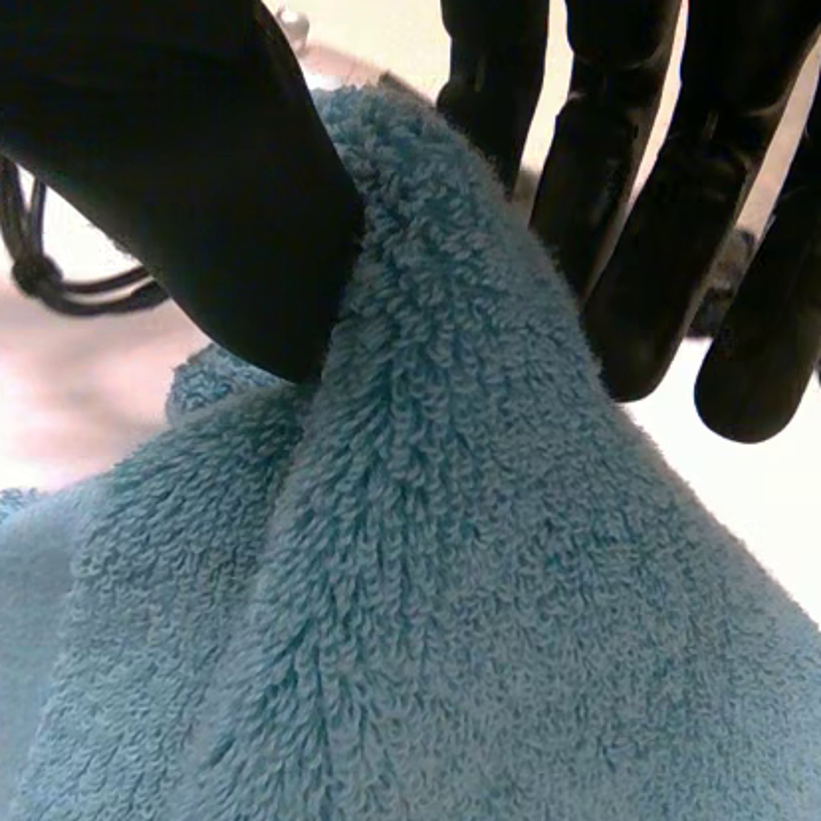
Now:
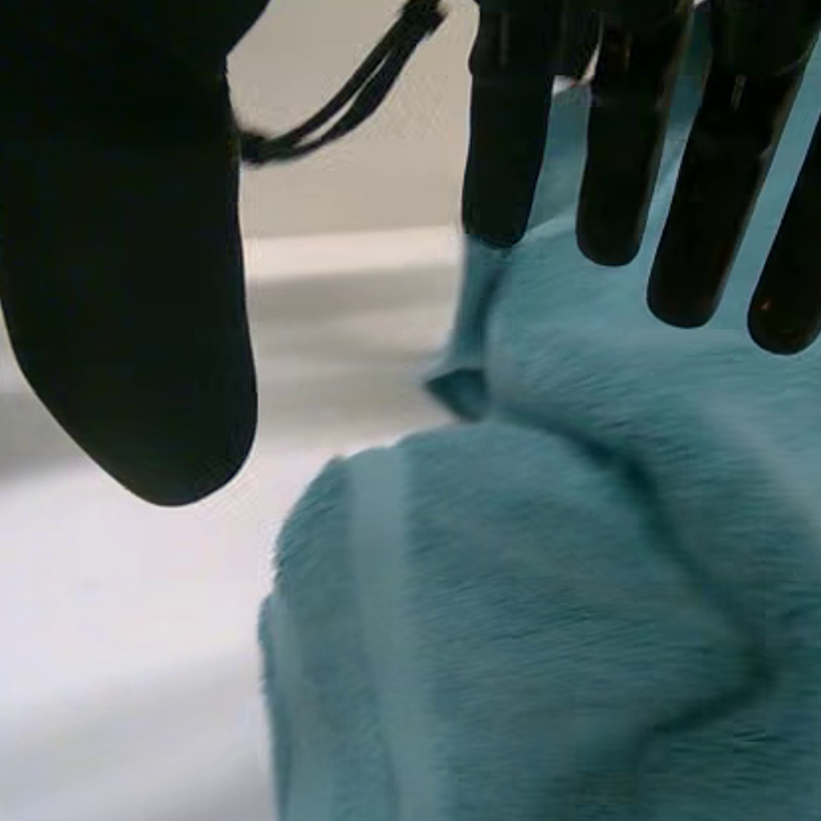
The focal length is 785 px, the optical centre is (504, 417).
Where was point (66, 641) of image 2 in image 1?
out of view
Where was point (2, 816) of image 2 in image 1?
out of view
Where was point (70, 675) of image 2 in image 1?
out of view
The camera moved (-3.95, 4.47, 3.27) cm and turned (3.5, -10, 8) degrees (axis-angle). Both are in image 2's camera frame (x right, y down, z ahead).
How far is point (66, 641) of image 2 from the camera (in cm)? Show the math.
Same point in image 1: out of view, so can't triangulate
Depth by eye ≈ 30.3 cm
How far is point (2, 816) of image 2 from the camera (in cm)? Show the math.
Same point in image 1: out of view, so can't triangulate
Depth by eye ≈ 24.4 cm
